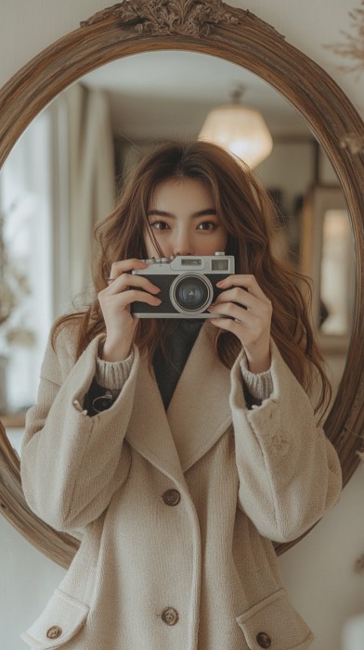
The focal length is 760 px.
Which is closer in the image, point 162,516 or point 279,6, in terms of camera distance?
point 162,516

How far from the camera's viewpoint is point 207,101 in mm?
1346

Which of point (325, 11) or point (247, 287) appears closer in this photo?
point (247, 287)

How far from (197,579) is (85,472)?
0.73 ft

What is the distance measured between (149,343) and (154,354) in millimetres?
27

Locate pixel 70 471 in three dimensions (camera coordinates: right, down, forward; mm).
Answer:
(-158, 207, 1065)

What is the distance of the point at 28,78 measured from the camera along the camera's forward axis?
1.38m

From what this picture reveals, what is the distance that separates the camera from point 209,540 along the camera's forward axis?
111 centimetres

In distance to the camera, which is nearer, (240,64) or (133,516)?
(133,516)

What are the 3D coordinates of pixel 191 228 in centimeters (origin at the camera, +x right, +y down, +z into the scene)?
(2, -16, 123)

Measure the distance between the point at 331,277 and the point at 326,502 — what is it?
1.36ft

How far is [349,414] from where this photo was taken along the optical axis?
138cm

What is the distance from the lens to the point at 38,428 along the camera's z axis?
119 cm

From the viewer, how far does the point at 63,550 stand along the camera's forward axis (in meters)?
1.39

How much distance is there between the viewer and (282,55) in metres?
1.36

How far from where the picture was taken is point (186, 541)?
1.11 metres

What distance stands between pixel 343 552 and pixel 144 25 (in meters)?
1.04

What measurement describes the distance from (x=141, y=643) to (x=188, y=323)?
497 mm

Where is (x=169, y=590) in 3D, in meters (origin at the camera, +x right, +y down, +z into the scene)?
(-0.02, 0.39, 1.10)

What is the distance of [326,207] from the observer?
1365mm

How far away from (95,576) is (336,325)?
60 cm
